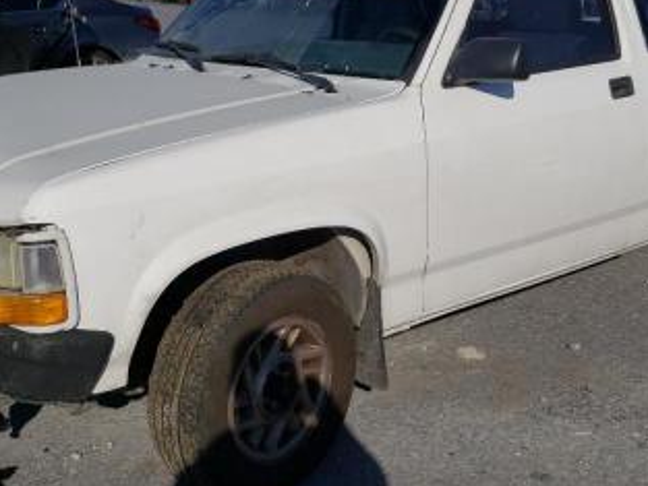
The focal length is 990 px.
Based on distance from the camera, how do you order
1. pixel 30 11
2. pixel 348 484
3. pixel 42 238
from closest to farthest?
pixel 42 238
pixel 348 484
pixel 30 11

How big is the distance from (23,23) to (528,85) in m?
6.75

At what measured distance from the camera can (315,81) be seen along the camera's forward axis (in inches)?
139

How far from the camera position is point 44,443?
3.65 meters

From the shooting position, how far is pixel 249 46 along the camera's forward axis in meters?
3.97

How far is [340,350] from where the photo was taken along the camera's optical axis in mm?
3305

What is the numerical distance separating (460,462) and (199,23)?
2.19 metres

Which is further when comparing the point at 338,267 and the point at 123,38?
the point at 123,38

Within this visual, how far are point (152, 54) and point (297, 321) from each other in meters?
1.71

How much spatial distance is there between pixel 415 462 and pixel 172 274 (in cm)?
117

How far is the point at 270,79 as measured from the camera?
365 cm

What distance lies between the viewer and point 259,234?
2988 millimetres

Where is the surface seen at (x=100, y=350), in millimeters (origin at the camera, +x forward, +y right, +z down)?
(2759, -611, 294)

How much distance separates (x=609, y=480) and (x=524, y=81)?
1.46 metres

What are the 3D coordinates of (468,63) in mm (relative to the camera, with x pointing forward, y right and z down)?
(3371, 497, -618)

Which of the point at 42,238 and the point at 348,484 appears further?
the point at 348,484

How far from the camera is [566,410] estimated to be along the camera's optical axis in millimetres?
3798

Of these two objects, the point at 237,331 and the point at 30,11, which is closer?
the point at 237,331

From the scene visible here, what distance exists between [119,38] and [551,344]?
6.93 meters

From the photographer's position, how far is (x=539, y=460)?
343 cm

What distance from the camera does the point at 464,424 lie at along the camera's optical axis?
3.70m

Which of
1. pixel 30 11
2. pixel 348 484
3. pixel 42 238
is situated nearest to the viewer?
pixel 42 238

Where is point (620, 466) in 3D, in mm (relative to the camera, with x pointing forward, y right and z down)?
(3378, 1010, 761)
